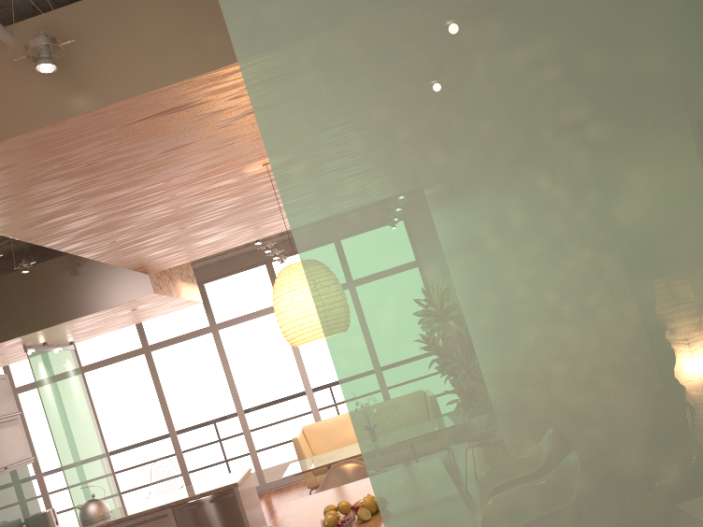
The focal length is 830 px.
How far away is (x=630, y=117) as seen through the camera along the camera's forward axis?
194 centimetres

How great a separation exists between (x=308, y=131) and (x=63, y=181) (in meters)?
2.19

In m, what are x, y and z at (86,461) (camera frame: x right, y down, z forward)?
(-2.84, 2.12, 8.62)

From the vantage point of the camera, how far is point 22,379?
11626mm

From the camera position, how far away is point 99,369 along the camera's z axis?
11.6 m

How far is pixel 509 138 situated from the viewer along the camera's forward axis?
1.94m

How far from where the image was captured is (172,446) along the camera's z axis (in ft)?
37.8

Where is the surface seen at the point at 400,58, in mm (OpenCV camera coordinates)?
(113, -472, 1959)

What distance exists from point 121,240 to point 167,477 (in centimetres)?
689

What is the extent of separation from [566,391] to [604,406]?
0.09m

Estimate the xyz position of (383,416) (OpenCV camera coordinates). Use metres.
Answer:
(0.07, 0.35, 1.89)

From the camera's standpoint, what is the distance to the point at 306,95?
1.95 metres

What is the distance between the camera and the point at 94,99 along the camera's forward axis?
3.04 metres

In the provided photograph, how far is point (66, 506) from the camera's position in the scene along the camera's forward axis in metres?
11.5

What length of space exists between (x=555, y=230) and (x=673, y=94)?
0.40 metres

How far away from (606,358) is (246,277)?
32.9 ft

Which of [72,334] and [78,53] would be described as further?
[72,334]

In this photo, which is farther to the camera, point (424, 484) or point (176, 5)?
point (176, 5)

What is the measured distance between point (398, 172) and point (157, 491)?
10.5 meters

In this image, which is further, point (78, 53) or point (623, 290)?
point (78, 53)

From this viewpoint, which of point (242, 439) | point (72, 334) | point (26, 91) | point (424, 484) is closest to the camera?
point (424, 484)

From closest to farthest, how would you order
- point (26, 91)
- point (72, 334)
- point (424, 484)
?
1. point (424, 484)
2. point (26, 91)
3. point (72, 334)

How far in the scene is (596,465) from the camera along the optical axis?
1.87m
